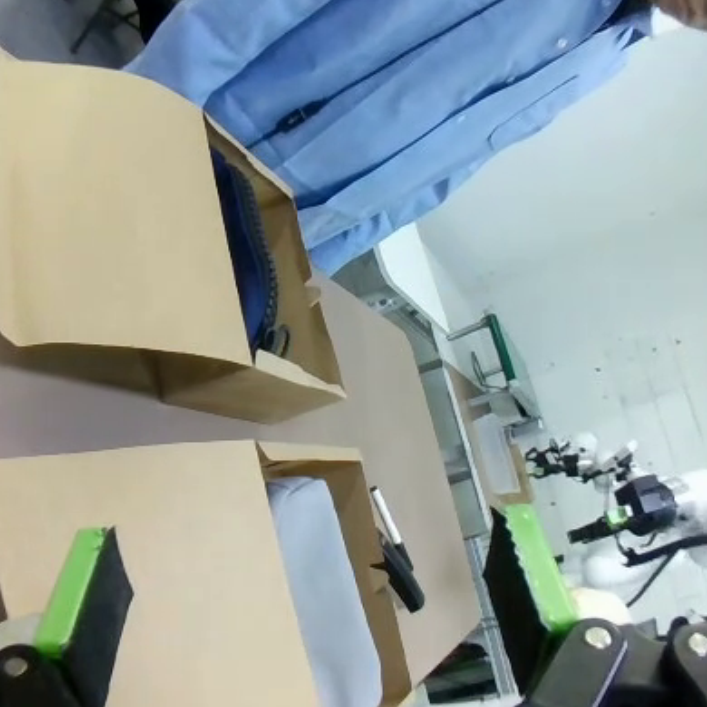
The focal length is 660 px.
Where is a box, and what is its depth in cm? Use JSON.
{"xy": [109, 251], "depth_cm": 39.5}
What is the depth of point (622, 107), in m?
2.487
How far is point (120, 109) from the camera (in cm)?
44.3
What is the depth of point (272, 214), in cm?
67.4
